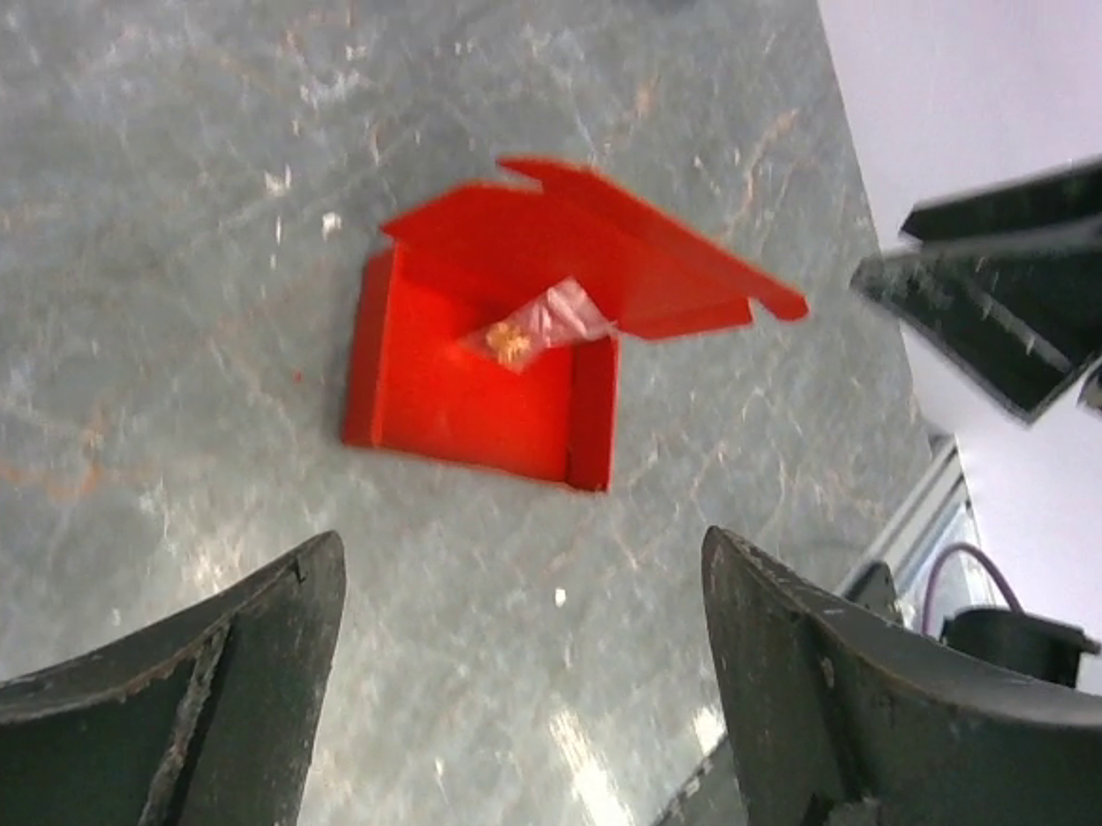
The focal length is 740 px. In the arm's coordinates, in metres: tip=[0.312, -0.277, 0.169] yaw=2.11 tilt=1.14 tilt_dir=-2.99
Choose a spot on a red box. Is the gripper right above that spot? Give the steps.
Red box: pixel (484, 246)
Where the gripper would land: (246, 555)
Gap right in the image ≈ 0.061 m
Gap up in the image ≈ 0.114 m
Image right, in the arm's axes = (cos(yaw), sin(yaw)) = (cos(2.11), sin(2.11)) = (-0.513, 0.858)
Image up, in the arm's axes = (-sin(yaw), cos(yaw)) = (-0.858, -0.513)
Move = gap right × image right + gap up × image up = 0.061 × (-0.513, 0.858) + 0.114 × (-0.858, -0.513) = (-0.129, -0.006) m
Goal = tip + move = (0.312, -0.277) + (-0.129, -0.006) = (0.183, -0.283) m
Distance to move = √((-0.129)² + (-0.006)²) = 0.129 m
Lined up (within 0.02 m)? 0.129 ≥ 0.02, so no
